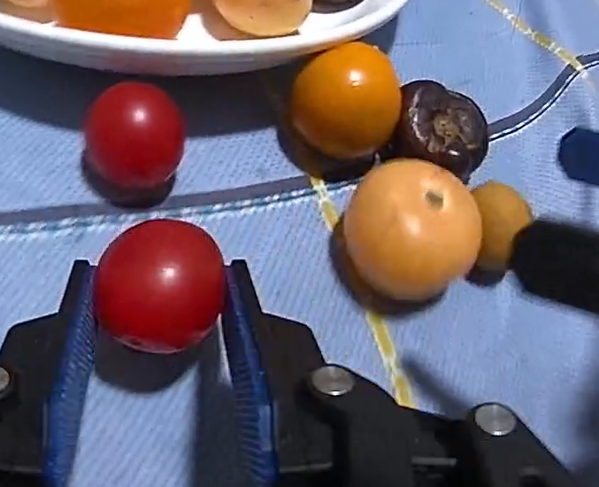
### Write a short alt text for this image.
Robot gripper picking up small round produce from a blue cloth beside a white dish.

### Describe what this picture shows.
A black gripper with blue-lined jaws is closed around a round red fruit that looks like a cherry tomato, with other small round produce and part of a white dish on a blue cloth around it.

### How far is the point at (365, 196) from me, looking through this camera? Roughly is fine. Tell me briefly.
I'd estimate 16 centimeters.

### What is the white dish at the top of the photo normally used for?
It is normally used for holding or serving food.

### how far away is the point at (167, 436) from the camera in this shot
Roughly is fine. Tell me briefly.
Somewhere near 13 centimeters.

